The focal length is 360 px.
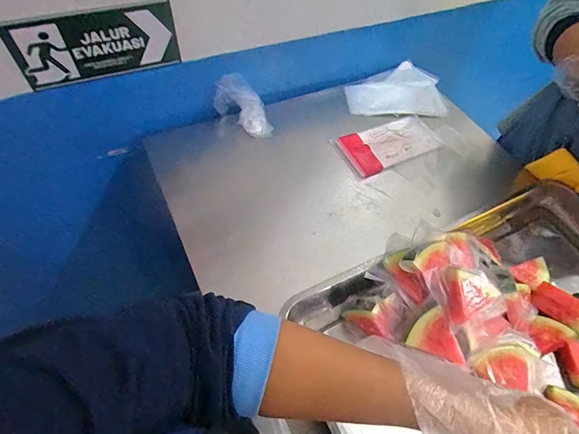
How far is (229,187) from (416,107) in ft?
1.566

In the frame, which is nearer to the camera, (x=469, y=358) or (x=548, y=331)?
(x=469, y=358)

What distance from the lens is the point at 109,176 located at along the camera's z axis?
68.2 cm

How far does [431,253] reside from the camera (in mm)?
501

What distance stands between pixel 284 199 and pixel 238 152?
198mm

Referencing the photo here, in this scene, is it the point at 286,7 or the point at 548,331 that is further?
the point at 286,7

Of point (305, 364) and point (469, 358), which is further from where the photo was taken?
point (469, 358)

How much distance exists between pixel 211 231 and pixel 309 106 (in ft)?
1.321

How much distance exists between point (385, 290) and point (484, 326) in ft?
0.453

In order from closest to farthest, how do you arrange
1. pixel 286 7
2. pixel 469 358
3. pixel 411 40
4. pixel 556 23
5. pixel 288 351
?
1. pixel 288 351
2. pixel 469 358
3. pixel 556 23
4. pixel 286 7
5. pixel 411 40

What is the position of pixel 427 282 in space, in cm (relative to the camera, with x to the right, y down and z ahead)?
(18.9, 9.0, 48.9)

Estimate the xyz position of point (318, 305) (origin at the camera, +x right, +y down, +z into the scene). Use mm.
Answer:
(40, 122, 495)

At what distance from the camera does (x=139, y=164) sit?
28.67 inches

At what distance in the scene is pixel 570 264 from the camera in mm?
648

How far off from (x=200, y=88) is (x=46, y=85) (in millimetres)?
265

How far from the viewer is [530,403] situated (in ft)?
0.922

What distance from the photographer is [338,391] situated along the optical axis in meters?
0.277

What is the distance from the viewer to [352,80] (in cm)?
95.0

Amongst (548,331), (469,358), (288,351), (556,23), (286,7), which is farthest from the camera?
(286,7)

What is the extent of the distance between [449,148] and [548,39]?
25.2 centimetres

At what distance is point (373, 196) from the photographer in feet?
2.314

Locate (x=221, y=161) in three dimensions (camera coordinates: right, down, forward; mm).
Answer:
(-157, -128, 827)

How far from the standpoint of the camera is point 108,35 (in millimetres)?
601
